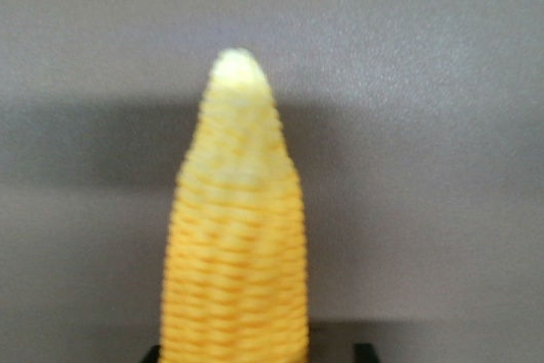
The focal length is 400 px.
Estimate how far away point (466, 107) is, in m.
0.127
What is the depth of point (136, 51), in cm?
12.3
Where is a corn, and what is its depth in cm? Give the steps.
Position in the image: (233, 323)
Edge pixels: (166, 253), (305, 253)
Span in pixels = 305 - 166 = 139 px
Actual span ≈ 4.4 cm
Depth = focal length · actual span / span in pixels = 400 · 4.4 / 139 = 12.7 cm
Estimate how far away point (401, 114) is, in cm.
12.8
